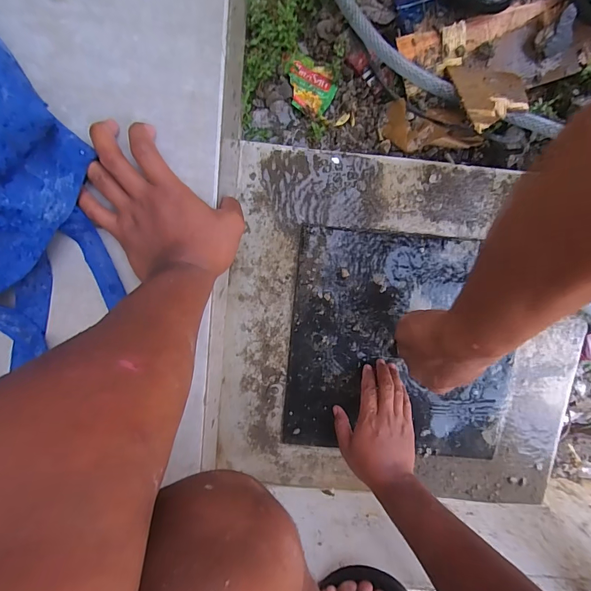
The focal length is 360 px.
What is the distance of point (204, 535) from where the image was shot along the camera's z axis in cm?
14.7

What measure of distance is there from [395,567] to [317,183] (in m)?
0.509

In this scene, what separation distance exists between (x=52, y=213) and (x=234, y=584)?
1.092 ft

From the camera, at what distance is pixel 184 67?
1.075 feet

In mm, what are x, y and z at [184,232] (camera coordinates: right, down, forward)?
(-96, -54, 314)

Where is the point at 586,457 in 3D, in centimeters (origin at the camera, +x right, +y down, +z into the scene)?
(54.5, 30.3, 67.8)

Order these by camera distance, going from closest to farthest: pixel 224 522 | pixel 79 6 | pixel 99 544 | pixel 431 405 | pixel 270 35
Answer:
pixel 99 544 → pixel 224 522 → pixel 79 6 → pixel 270 35 → pixel 431 405

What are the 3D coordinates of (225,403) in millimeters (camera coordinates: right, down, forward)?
(-108, 165, 556)

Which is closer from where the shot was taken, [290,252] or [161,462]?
[161,462]

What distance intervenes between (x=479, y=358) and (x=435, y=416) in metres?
0.275

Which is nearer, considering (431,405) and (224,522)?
(224,522)

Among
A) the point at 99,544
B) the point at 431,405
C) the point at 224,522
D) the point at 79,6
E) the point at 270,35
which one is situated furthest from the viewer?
the point at 431,405

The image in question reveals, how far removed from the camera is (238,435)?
1.865ft

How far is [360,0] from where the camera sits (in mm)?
509

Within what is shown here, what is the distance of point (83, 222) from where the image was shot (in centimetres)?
33.4

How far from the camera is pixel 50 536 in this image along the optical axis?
0.346 ft

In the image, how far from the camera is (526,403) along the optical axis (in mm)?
570

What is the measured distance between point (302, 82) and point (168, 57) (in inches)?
9.27

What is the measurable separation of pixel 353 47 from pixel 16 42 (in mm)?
398

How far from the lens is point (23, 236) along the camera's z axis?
32.9 cm

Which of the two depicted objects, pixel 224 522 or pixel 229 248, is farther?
pixel 229 248

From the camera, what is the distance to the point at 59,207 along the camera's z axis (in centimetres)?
32.8

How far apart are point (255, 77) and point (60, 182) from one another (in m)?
0.282
